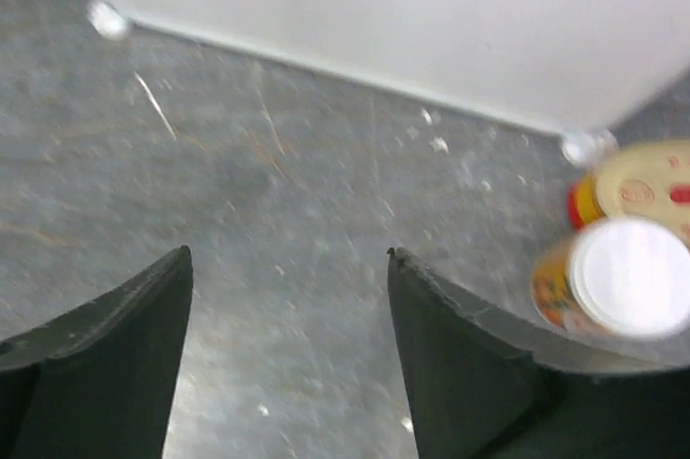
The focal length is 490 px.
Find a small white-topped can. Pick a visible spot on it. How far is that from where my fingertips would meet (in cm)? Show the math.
Where the fingertips would meet: pixel (288, 265), depth ≈ 14.9 cm
Small white-topped can: pixel (615, 280), depth ≈ 26.4 cm
Forward = object depth - fingertip depth = 26.4 - 14.9 = 11.5 cm
Right of the fingertips ≈ 17.8 cm
Down from the fingertips ≈ 2.2 cm
Straight-line distance = √(forward² + right² + down²) = √(11.5² + 17.8² + 2.2²) = 21.3 cm
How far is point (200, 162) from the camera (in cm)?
38.4
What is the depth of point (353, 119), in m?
0.382
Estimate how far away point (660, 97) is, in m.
0.366
